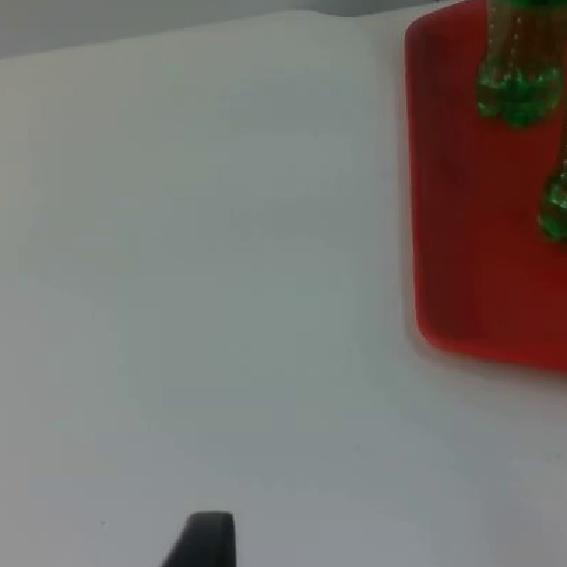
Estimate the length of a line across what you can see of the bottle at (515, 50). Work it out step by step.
Physical size ~ 5.0 cm
Edge pixels: (488, 47), (563, 57)
Size in the image = sqrt((563 - 488)**2 + (57 - 47)**2) = 76 px
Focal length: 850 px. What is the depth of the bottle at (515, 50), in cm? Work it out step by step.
Distance from the camera = focal length * physical size / size in the image = 850 * 5.0 / 76 = 55.9 cm
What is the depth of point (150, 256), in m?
0.560
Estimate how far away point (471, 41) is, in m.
0.688
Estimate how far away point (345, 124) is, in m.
0.637
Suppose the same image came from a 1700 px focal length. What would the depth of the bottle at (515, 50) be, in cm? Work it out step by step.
Distance from the camera = focal length * physical size / size in the image = 1700 * 5.0 / 76 = 111.8 cm
